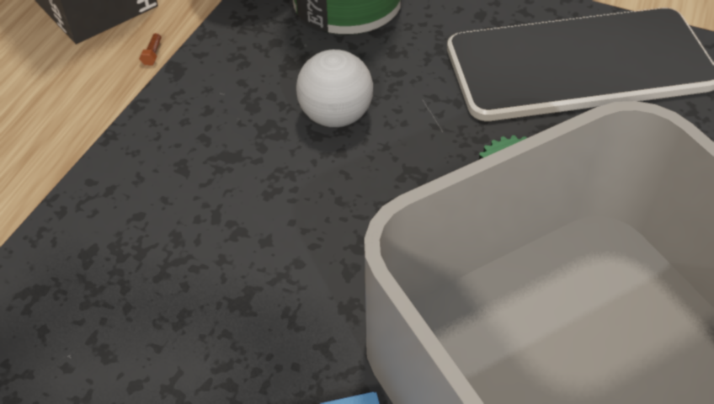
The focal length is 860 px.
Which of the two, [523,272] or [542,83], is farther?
[542,83]

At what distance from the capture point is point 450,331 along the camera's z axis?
15.70 inches

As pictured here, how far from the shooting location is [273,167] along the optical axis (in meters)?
0.47

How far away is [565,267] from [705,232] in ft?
0.22

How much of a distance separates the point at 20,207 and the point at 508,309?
0.26 meters

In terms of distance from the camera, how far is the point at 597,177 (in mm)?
416

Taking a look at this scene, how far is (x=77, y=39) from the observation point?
1.771 ft

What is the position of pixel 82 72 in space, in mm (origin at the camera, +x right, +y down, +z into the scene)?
(-169, -79, 525)

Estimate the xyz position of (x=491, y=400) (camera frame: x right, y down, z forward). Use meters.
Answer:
(0.059, 0.087, 0.376)

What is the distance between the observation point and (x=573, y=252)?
42.7 cm

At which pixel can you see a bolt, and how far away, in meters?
(151,50), 0.523 meters

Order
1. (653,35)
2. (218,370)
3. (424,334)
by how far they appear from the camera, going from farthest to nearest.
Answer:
(653,35) > (218,370) > (424,334)

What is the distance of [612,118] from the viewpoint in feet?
1.26

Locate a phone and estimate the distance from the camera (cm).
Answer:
(578, 63), 50.8 cm

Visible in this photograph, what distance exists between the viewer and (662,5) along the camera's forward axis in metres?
0.56

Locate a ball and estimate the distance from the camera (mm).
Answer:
(334, 88), 457 mm

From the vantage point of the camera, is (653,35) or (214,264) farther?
(653,35)

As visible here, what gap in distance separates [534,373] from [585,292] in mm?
53

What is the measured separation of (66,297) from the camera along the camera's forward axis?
418 mm

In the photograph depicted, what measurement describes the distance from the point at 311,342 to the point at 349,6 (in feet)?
0.72
